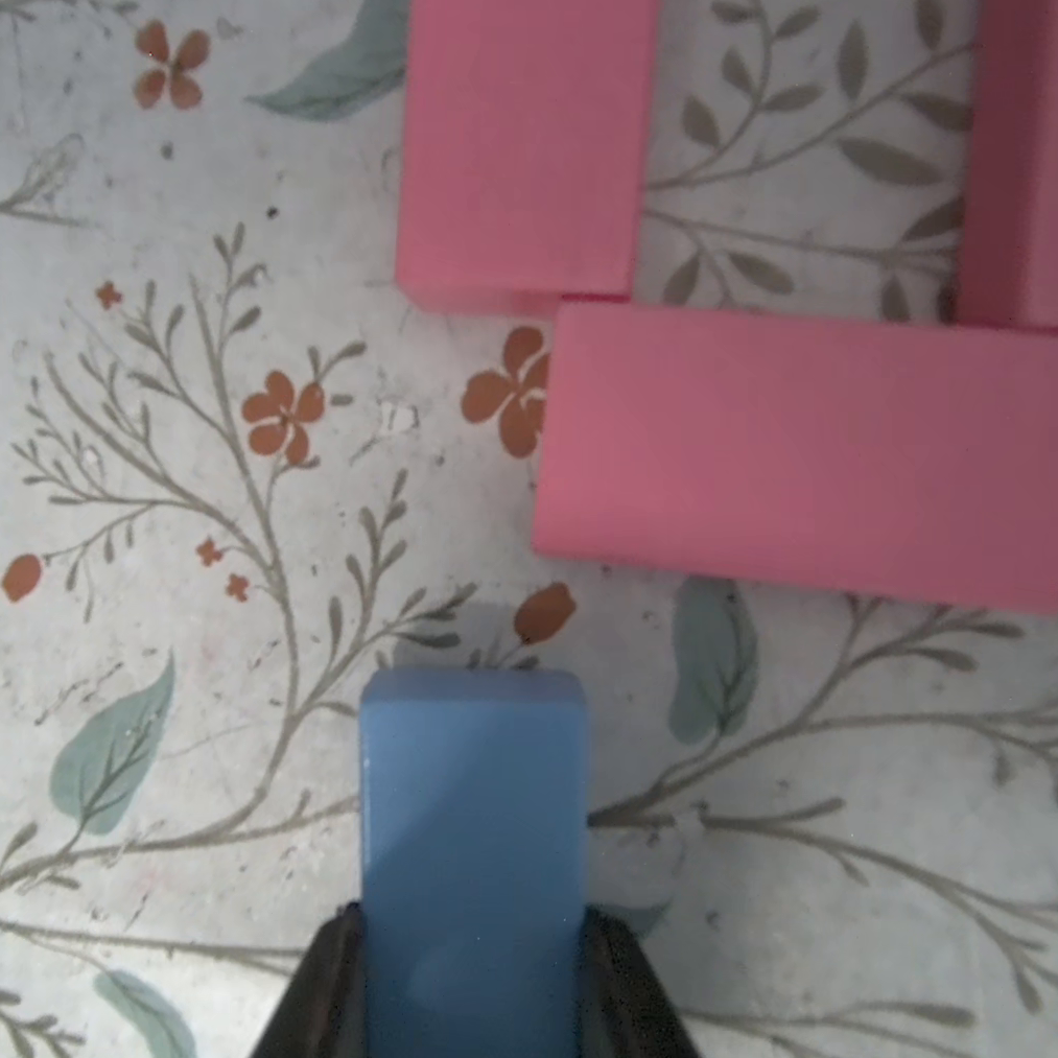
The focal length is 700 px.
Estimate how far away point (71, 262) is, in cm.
10.7
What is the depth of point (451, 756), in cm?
8.5
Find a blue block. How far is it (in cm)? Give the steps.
Position in the image: (475, 742)
Edges: (364, 917), (581, 922)
Size in pixels = √((581 - 364)² + (922 - 917)²) = 217 px
True size ≈ 2.7 cm
Distance = focal length · true size / size in pixels = 700 · 2.7 / 217 = 8.7 cm
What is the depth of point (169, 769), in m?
0.11
